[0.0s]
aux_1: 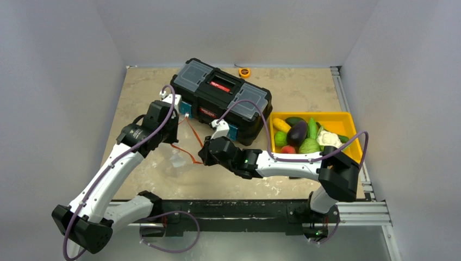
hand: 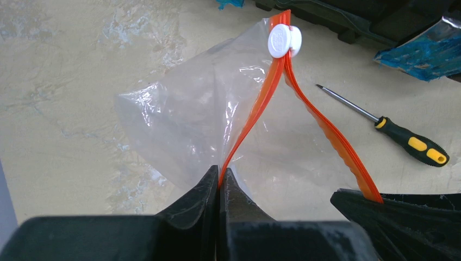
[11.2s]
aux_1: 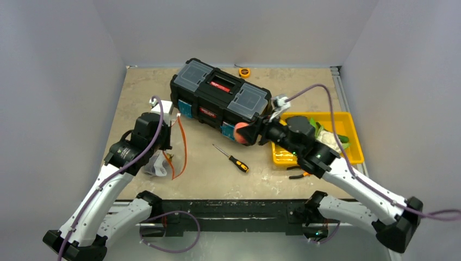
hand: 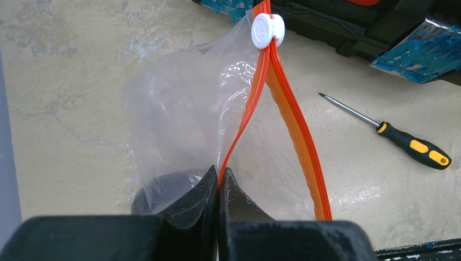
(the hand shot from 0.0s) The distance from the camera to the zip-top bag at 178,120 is 33.0 centimetres.
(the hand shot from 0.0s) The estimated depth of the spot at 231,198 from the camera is 9.0 centimetres.
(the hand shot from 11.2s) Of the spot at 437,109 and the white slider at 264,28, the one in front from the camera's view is the white slider at 264,28.
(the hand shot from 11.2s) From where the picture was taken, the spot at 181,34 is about 36.0 centimetres away.
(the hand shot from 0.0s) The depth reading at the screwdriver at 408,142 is 30.8 centimetres.
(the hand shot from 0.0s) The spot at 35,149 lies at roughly 34.7 centimetres from the camera.
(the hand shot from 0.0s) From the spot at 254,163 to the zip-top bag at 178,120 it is 12.5 centimetres.
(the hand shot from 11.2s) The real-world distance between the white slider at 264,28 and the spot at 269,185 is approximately 27.9 centimetres.
